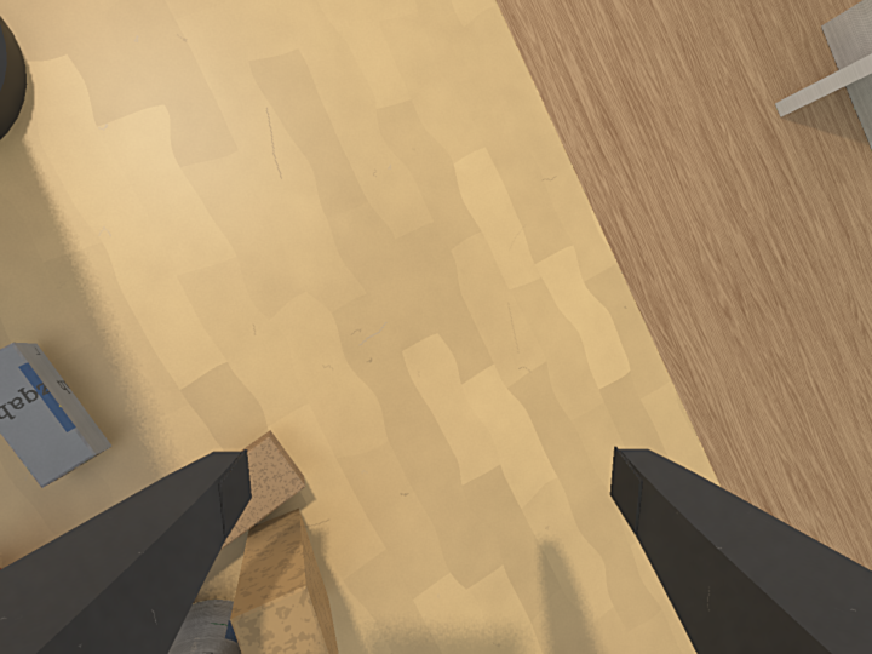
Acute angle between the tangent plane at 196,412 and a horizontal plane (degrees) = 0
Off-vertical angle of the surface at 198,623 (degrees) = 0
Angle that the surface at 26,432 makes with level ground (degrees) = 0
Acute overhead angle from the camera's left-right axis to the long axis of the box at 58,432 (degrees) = 56
